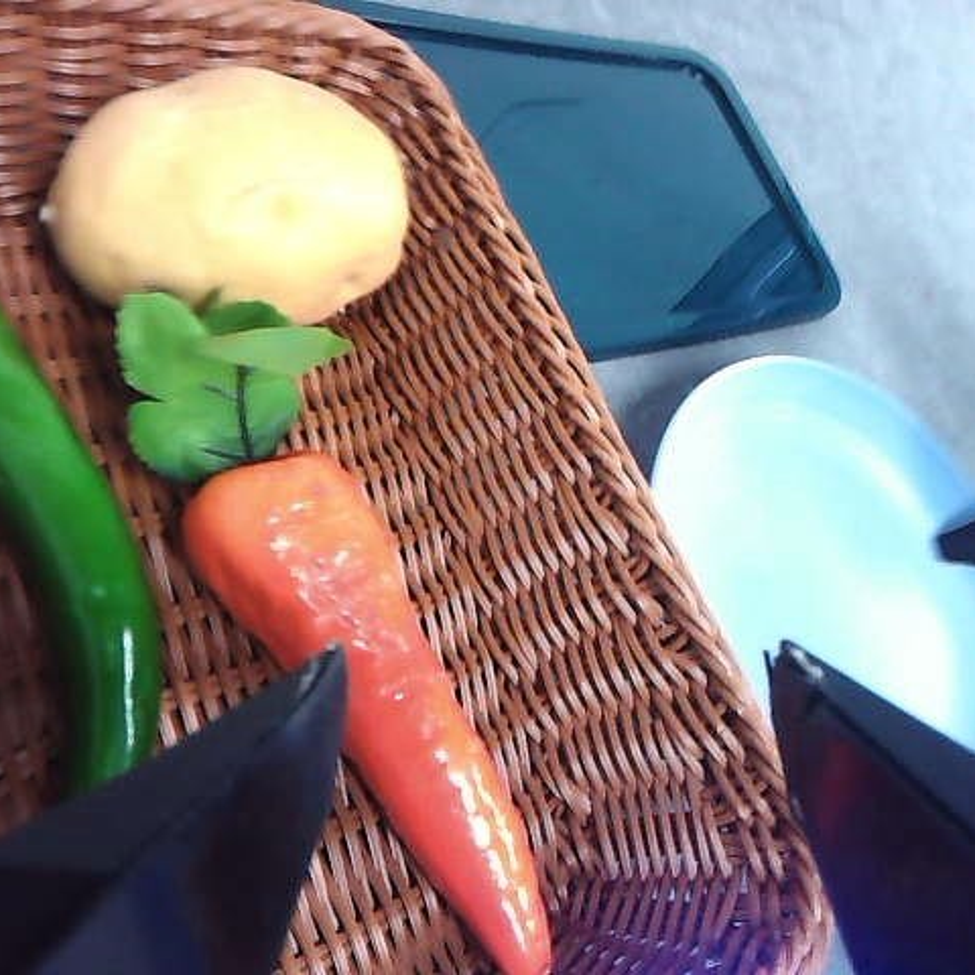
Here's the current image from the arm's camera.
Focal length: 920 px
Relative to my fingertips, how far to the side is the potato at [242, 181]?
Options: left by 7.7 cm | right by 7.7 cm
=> left by 7.7 cm
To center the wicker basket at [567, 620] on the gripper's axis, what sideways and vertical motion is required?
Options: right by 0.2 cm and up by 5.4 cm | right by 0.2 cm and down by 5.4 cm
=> right by 0.2 cm and down by 5.4 cm
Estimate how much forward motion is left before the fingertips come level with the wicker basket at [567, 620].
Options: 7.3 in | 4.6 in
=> 4.6 in
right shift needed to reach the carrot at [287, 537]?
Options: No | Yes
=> No
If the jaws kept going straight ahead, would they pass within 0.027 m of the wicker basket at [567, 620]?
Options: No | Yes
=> No
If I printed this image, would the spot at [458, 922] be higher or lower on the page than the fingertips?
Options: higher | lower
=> lower
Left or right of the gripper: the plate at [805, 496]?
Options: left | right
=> right
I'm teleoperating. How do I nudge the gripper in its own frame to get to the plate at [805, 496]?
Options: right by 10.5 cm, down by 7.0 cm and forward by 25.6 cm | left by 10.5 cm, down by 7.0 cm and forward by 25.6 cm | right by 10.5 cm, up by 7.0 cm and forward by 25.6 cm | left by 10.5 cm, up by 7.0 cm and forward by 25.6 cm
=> right by 10.5 cm, down by 7.0 cm and forward by 25.6 cm
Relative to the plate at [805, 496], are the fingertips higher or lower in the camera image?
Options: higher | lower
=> lower
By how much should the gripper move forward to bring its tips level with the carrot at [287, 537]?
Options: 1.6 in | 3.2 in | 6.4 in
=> 3.2 in
